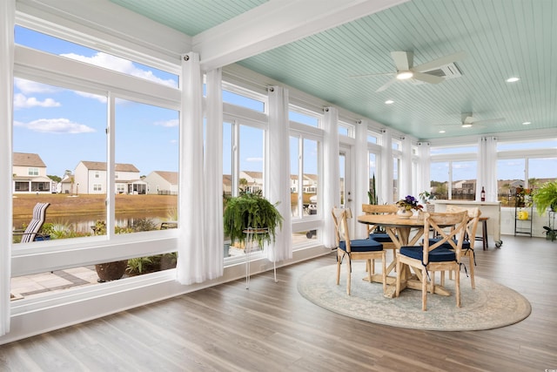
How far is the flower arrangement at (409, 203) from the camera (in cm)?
432.0
